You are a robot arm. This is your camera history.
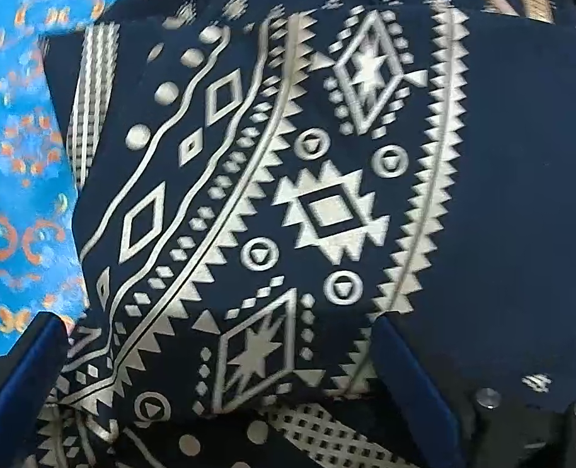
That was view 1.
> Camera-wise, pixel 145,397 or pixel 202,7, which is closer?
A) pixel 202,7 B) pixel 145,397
B)
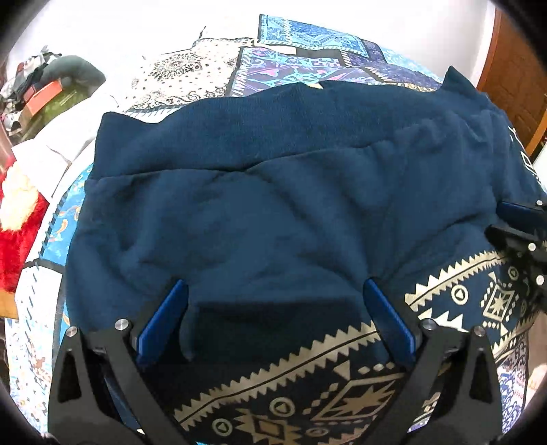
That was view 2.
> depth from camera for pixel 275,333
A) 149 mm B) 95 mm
B)
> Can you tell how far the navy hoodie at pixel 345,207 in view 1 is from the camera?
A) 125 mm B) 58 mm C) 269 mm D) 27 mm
A)
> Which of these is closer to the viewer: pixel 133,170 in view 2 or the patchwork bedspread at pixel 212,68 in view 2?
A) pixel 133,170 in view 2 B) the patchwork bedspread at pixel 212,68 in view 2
A)
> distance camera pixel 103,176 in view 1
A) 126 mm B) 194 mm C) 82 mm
A)
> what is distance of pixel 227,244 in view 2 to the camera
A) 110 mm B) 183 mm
A)
